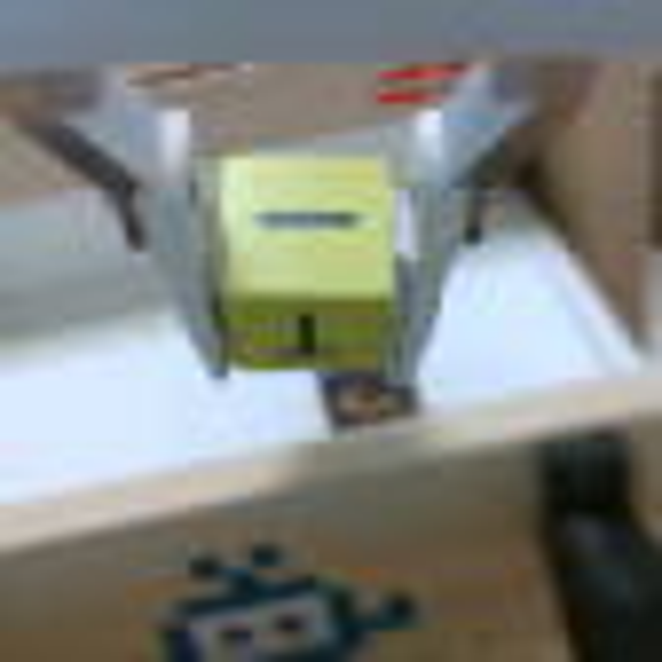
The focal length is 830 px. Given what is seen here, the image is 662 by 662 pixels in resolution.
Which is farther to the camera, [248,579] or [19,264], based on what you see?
[19,264]

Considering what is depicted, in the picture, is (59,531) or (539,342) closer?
(59,531)

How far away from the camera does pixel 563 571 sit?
213 millimetres

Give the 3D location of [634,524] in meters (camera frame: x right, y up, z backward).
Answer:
(0.076, -0.049, -0.214)

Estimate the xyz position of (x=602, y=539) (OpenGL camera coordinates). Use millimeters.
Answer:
(66, -52, -209)

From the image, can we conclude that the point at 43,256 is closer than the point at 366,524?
No

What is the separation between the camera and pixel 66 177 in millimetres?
378

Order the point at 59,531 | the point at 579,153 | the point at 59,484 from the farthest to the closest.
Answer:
1. the point at 579,153
2. the point at 59,484
3. the point at 59,531

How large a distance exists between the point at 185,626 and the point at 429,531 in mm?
76

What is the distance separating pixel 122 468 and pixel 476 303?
0.173 metres

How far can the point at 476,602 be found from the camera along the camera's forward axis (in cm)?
25.4

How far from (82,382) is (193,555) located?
6.83 inches

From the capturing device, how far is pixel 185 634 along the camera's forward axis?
0.244 meters

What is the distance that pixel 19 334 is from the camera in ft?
1.365

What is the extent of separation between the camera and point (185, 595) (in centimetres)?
23.5

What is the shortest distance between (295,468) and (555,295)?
20.4 cm

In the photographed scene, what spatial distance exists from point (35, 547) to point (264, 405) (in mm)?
138

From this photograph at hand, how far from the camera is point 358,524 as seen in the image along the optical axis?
22.8 centimetres

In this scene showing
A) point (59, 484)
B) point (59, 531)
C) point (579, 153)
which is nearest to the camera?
point (59, 531)

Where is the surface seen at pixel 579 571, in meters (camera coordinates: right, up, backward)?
(0.059, -0.059, -0.206)

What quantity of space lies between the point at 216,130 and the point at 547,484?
0.746ft

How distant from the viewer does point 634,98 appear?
387 millimetres

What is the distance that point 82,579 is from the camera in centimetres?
22.6
